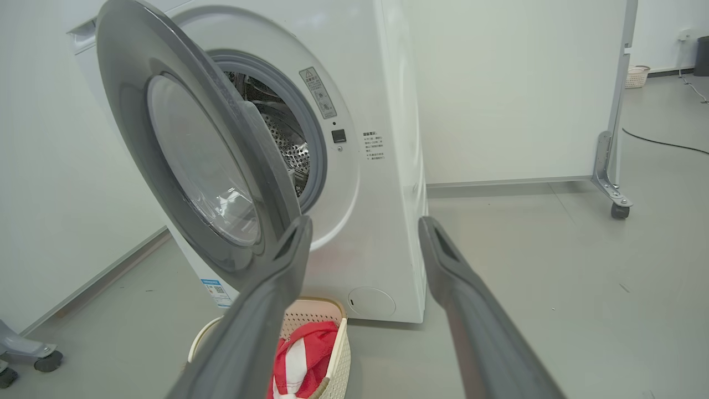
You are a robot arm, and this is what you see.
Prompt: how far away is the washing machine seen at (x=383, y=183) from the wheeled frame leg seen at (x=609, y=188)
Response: roughly 34.6 inches

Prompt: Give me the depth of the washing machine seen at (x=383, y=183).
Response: roughly 17.6 inches

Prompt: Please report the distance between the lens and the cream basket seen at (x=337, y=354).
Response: roughly 17.9 inches

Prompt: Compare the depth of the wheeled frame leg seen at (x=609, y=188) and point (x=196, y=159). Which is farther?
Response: the wheeled frame leg seen at (x=609, y=188)

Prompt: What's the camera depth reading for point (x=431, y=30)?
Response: roughly 31.2 inches

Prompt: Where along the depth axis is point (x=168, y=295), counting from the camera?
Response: roughly 38.0 inches

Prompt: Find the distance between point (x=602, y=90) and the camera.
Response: roughly 29.5 inches

